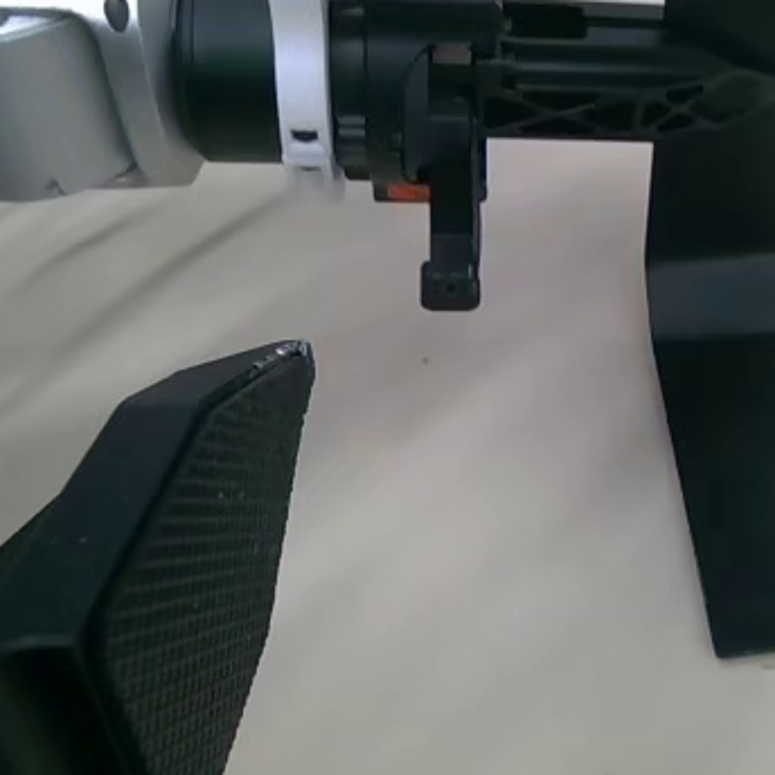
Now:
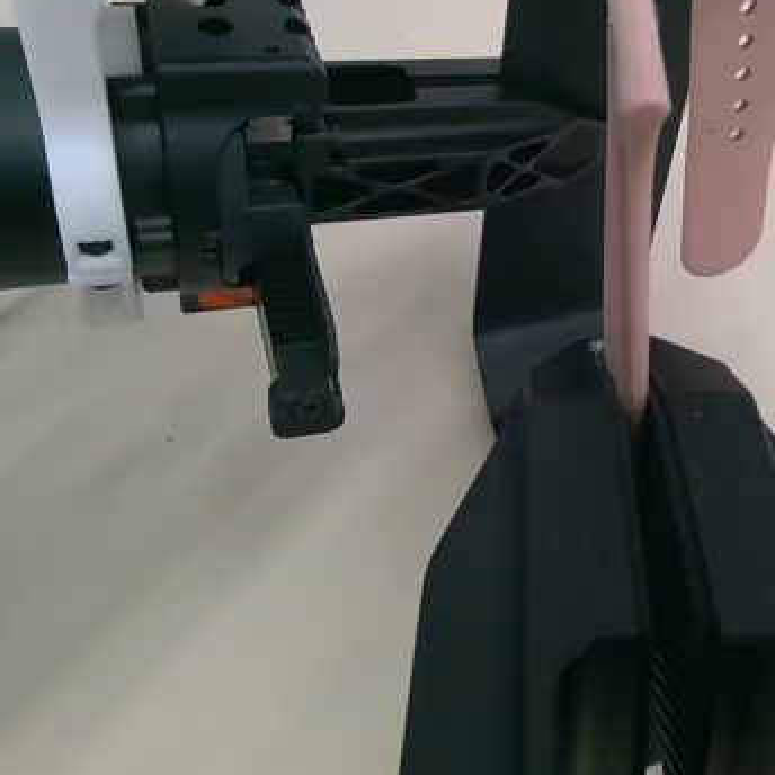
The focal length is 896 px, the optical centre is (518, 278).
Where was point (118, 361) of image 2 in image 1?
[334, 258]
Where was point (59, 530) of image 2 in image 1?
hidden
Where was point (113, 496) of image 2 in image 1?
[315, 367]
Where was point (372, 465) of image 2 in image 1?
[541, 372]
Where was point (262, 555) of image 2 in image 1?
[432, 433]
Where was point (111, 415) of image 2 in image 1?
[323, 302]
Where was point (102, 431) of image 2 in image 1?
[314, 314]
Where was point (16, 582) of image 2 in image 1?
hidden
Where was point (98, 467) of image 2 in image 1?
[306, 342]
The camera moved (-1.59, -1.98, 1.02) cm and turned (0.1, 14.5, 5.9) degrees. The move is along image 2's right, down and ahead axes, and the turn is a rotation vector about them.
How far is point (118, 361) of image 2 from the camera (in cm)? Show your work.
Match in image 1: (334, 258)
Lens distortion: small
With the camera's turn undone = (334, 258) rotated by (-0.1, -14.5, -5.9) degrees = (78, 291)
Parallax in y = 291 − 361 = -70 px
Pixels from centre = 291 − 278 = 13 px
Depth = (focal length × move down − pixels from centre × move ahead) / parallax = (896 × (-1.98) − 13 × 1.02) / (-70) = (-1774.08 − 13.26) / (-70) = -1787.34 / (-70) = 25.5 cm
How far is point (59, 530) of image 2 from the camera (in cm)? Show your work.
Match in image 1: hidden, so can't triangulate
Estimated depth ≈ 21.9 cm
